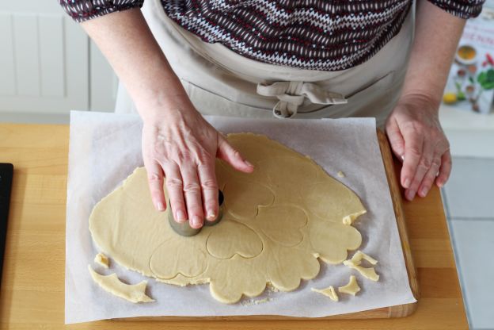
how wide would u say the metal heart cookie cutter @ column 186, row 224 is
Answer in m.
Answer: Side to side, the width of the metal heart cookie cutter @ column 186, row 224 is about 0.06 m.
how long the parchment paper @ column 309, row 137 in real life
Answer in m.
Answer: Judging from the image, the parchment paper @ column 309, row 137 is about 0.41 m long.
What is the longest measurement of the apron tie @ column 297, row 96 in m?
Answer: The real-world length of the apron tie @ column 297, row 96 comes to approximately 0.12 m.
